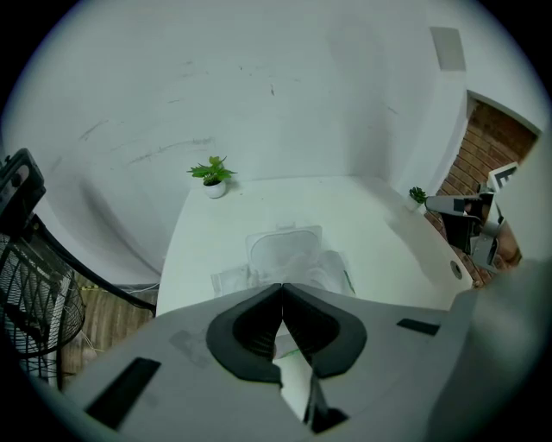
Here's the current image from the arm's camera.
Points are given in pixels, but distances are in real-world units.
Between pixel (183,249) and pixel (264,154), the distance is 31 cm.
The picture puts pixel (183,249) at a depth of 21 cm.
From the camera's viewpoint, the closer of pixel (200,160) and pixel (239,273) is pixel (239,273).
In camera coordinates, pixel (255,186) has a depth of 37 cm.
